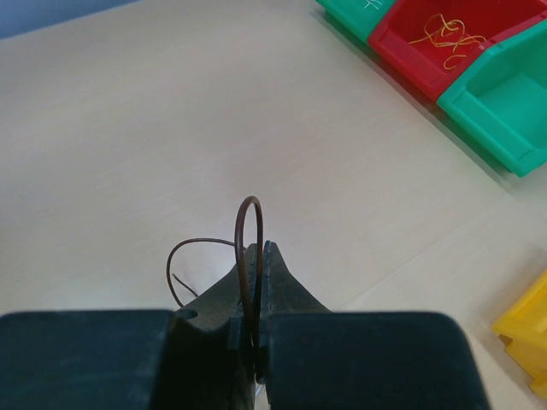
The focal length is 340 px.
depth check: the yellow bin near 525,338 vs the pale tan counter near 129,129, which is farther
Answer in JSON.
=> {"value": "pale tan counter"}
